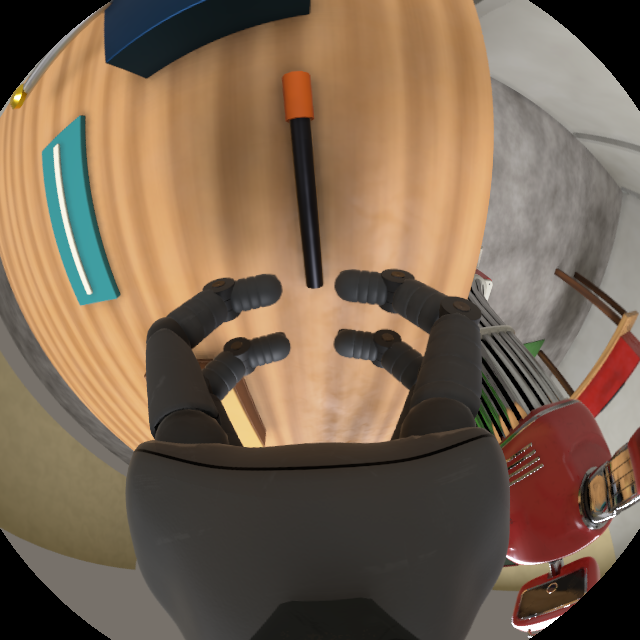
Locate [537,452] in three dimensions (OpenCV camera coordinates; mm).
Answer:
(425, 259, 249)

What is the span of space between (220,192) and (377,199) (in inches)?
5.11

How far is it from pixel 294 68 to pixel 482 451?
0.759ft

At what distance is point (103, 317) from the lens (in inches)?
8.32

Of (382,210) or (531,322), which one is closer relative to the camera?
(382,210)

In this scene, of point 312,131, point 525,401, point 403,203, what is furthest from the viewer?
point 525,401

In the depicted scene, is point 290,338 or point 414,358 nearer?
point 414,358

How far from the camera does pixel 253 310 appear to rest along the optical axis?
0.734ft

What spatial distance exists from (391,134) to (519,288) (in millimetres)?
1570

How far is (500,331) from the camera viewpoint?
0.528 metres

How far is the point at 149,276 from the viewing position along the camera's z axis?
0.625 feet

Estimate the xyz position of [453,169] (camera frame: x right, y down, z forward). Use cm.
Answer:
(11.9, -13.4, 15.0)

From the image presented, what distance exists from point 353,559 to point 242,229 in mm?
204

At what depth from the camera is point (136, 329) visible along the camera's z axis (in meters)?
0.226

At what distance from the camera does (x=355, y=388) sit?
30.5cm

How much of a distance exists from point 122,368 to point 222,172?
1.079 feet

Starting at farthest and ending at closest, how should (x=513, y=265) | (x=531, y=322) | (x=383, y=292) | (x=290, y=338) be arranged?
(x=531, y=322) > (x=513, y=265) > (x=290, y=338) > (x=383, y=292)

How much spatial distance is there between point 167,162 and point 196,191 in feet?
0.138

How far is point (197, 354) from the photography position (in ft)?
0.832

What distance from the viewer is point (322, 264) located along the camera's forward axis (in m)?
0.193

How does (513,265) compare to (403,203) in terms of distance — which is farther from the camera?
(513,265)

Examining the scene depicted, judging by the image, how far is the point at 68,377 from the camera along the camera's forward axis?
28.4 cm

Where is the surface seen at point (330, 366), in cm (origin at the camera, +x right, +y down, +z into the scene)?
(1.3, 5.7, 27.6)
